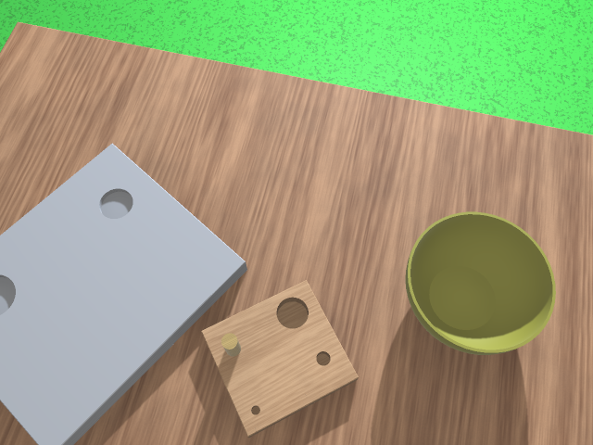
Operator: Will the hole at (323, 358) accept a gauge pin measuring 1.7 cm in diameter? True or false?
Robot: false
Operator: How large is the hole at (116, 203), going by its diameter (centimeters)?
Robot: ~2.3 cm
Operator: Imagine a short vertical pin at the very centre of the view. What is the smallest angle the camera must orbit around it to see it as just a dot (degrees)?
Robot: ~24 deg
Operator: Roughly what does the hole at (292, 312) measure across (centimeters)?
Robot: ~2.1 cm
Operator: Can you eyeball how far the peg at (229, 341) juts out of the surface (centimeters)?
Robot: ~2.4 cm
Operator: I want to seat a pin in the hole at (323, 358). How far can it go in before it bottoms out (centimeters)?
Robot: ~0.8 cm
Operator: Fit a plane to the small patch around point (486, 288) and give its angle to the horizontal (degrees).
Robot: ~1 deg
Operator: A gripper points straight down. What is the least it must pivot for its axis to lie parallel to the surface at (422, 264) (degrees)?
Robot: ~37 deg
